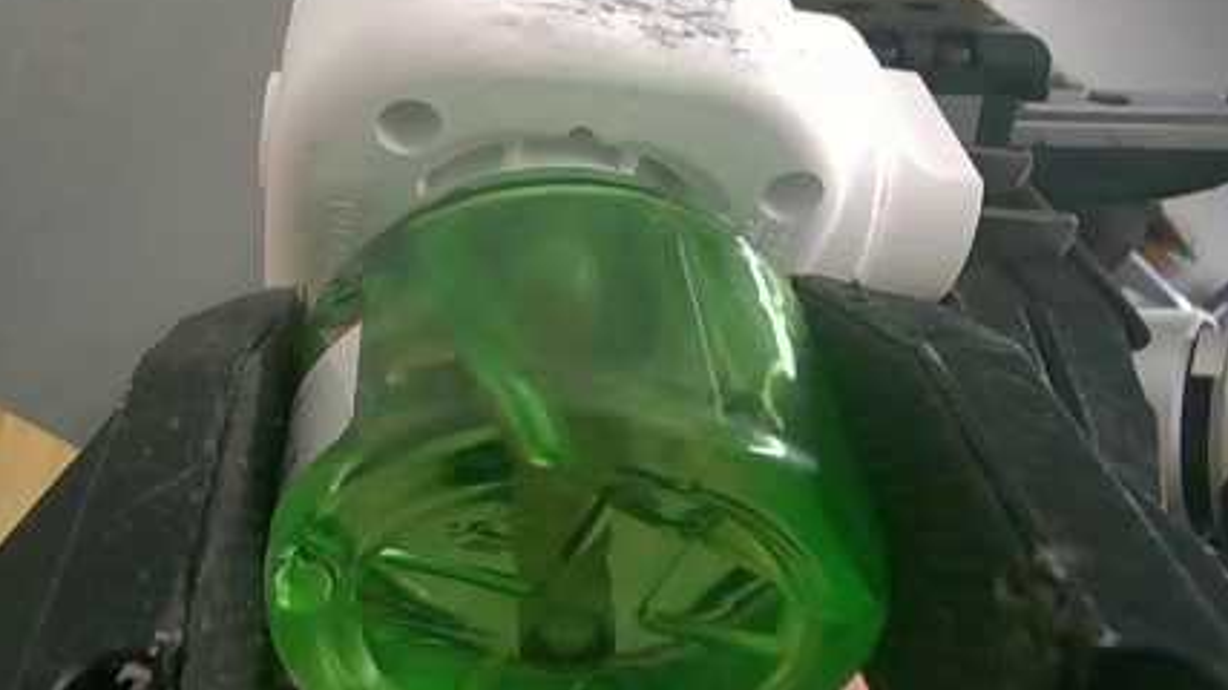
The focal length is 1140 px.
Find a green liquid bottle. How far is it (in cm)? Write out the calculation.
Position in the image: (570, 521)
Edge pixels: (265, 593), (820, 394)
Size in pixels = √((820 − 265)² + (593 − 394)²) = 590 px
True size ≈ 4.0 cm
Distance from the camera = focal length × true size / size in pixels = 1140 × 4.0 / 590 = 7.7 cm
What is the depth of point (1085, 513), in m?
0.06
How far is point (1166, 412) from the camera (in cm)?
26.4
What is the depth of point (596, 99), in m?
0.09
